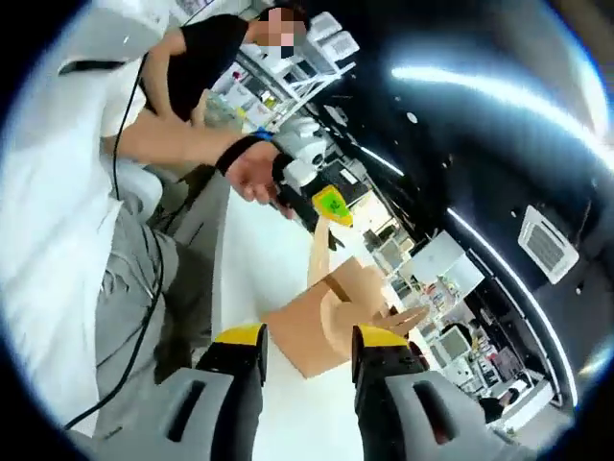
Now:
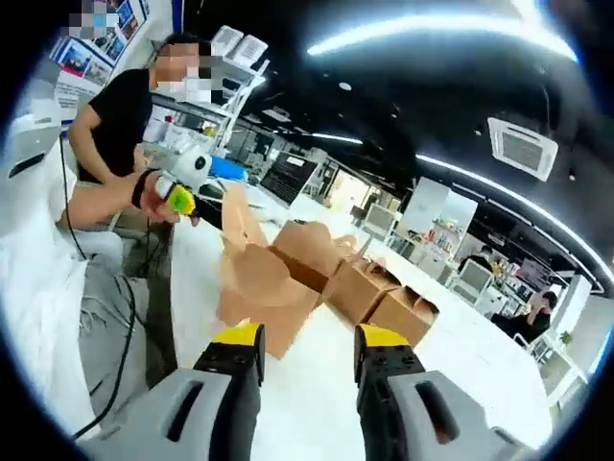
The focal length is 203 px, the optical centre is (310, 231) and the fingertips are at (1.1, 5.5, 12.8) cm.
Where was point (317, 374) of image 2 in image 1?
[331, 397]
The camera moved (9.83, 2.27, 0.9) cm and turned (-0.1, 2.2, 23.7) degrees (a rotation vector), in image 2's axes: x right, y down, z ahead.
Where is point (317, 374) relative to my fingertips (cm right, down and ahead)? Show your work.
Match in image 1: (331, 397)
Lens distortion: too large to triangulate
Depth by eye ~ 19.6 cm
Right of the camera ~ 0.8 cm
Down from the camera ~ 16.8 cm
From the fingertips = (right, down, depth) - fingertips = (0.8, 16.8, 19.6) - (1.1, 5.5, 12.8) = (-0.3, 11.3, 6.8) cm
Would the fingertips close on that exact spot? no
